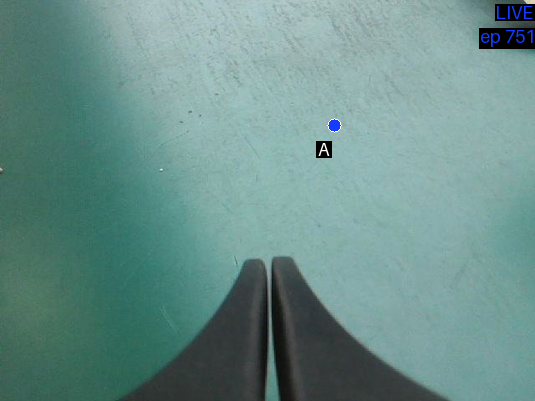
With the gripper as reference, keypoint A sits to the right.
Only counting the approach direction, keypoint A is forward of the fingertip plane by twenty-four centimetres.
